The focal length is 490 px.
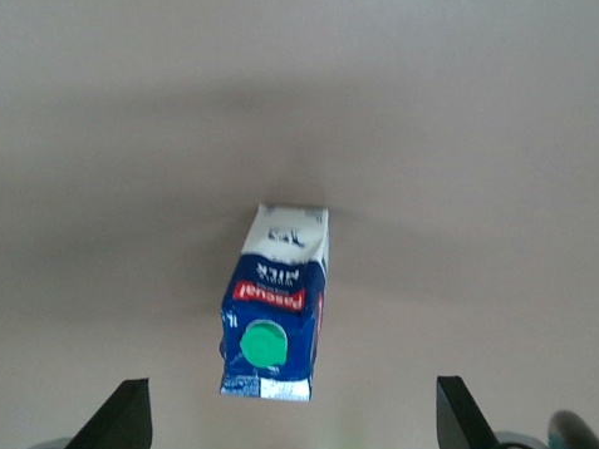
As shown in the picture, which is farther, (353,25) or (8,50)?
(8,50)

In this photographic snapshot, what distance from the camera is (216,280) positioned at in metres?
0.56

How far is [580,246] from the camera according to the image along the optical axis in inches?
20.21

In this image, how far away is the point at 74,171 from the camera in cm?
52.7

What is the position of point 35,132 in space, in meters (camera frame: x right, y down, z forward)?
(-0.274, -0.096, 0.514)

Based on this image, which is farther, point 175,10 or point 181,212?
point 181,212

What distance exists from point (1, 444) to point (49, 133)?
0.46 meters

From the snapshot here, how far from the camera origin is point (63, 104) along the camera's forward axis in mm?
500

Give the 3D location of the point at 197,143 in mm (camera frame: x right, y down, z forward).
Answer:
(-105, -84, 505)

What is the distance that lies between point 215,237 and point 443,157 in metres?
0.26

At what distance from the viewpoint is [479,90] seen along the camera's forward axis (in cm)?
46.1

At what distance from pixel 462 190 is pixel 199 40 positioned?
0.999 feet

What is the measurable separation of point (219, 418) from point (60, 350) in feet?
0.71

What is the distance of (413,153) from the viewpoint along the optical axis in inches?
19.31

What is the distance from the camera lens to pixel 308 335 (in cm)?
35.8

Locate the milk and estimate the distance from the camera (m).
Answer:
(276, 301), 0.371 m

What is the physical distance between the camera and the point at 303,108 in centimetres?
48.2

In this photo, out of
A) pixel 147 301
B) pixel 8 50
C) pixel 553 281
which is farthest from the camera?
pixel 147 301
